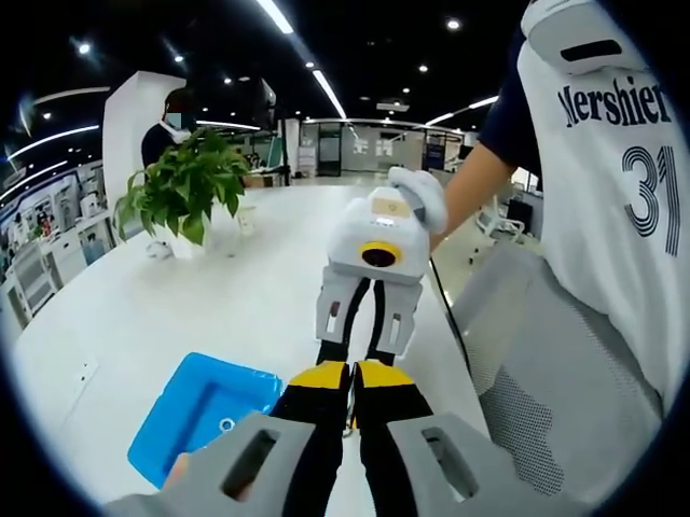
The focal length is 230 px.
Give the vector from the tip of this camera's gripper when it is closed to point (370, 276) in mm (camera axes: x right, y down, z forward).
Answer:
(15, -45, 68)

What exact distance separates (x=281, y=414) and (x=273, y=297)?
1.177 feet

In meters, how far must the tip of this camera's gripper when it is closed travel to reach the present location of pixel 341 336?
0.06

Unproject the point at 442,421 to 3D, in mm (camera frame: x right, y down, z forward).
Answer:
(29, 49, 51)

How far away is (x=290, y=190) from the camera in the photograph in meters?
1.53

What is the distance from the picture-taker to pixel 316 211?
95.5cm

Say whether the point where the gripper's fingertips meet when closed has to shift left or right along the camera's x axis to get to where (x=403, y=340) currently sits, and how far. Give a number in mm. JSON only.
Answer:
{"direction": "right", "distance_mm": 42}

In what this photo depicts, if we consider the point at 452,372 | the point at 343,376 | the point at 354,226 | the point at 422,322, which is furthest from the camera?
the point at 422,322

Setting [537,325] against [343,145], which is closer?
[537,325]

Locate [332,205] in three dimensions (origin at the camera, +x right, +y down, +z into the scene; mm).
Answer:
(-71, -262, 1068)

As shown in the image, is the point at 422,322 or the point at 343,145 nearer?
the point at 422,322

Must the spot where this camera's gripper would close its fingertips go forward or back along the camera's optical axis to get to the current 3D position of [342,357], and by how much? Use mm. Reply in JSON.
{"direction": "forward", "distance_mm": 52}

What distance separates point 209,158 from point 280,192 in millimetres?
1057

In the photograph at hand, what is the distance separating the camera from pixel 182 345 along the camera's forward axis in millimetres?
267

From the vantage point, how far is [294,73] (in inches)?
116.72

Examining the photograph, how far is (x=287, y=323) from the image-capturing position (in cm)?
34.2

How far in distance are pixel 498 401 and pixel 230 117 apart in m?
5.87

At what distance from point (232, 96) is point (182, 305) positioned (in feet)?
15.63

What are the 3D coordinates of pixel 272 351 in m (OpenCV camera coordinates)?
(-0.105, 0.128, 0.286)

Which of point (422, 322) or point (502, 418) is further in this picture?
point (422, 322)

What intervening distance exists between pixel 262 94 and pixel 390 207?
1678 millimetres

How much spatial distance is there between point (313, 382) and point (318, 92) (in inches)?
206.86

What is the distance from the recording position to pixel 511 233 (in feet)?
5.81

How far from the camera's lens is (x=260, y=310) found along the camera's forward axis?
36.5 centimetres

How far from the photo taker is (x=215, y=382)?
214mm

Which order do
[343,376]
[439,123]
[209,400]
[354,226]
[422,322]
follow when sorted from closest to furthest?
1. [343,376]
2. [354,226]
3. [209,400]
4. [422,322]
5. [439,123]

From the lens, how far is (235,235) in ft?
2.28
